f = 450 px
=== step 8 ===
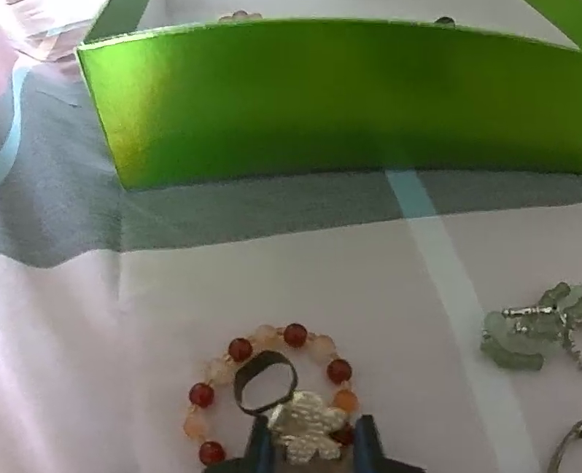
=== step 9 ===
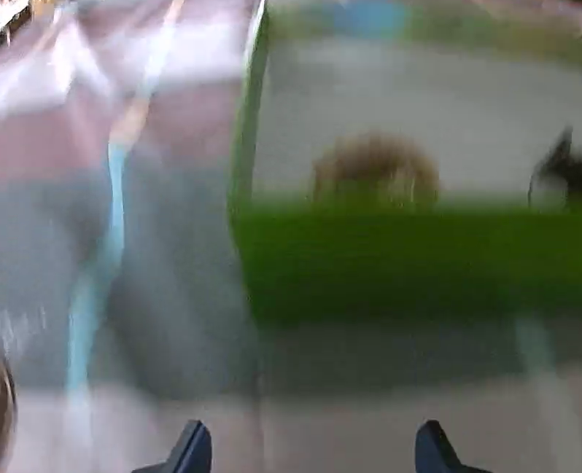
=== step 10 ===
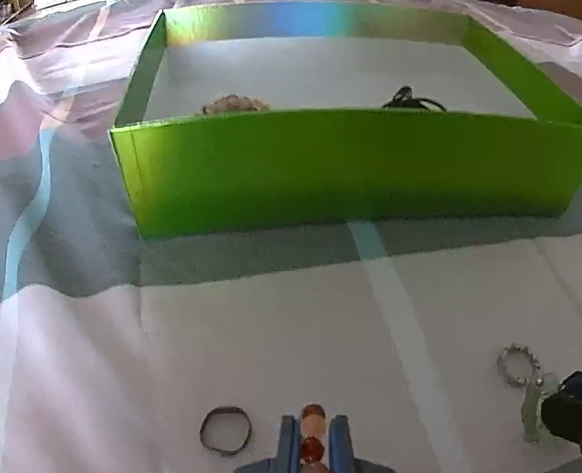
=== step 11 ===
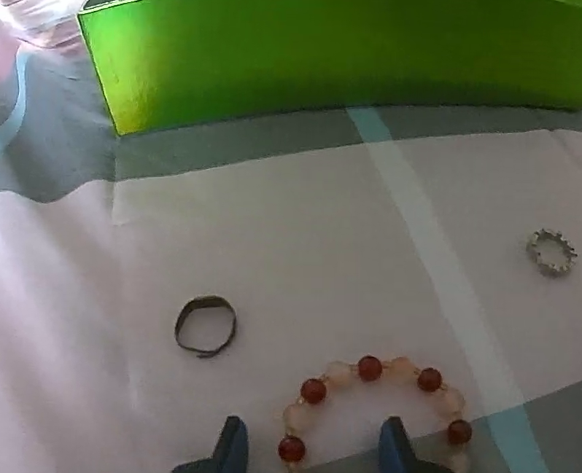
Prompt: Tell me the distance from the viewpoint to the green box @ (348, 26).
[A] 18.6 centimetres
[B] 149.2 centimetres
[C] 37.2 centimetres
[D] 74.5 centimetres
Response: [A] 18.6 centimetres

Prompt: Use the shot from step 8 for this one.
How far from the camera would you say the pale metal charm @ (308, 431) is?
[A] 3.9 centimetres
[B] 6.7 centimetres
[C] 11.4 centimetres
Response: [C] 11.4 centimetres

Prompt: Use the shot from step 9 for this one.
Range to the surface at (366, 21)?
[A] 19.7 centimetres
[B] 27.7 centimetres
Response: [B] 27.7 centimetres

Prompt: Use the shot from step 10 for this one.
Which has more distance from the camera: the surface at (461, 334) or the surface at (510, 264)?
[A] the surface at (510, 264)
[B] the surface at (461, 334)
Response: [A] the surface at (510, 264)

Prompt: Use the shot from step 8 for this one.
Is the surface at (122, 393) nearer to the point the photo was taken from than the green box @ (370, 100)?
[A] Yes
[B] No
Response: [A] Yes

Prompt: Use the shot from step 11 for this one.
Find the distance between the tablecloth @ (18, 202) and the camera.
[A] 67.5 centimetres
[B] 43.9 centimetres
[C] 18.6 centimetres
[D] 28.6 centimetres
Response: [C] 18.6 centimetres

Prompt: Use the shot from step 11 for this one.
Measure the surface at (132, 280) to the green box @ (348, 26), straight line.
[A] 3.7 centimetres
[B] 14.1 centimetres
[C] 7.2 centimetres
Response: [B] 14.1 centimetres

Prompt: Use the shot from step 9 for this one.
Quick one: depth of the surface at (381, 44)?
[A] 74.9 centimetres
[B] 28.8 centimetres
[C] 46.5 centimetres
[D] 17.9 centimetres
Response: [B] 28.8 centimetres

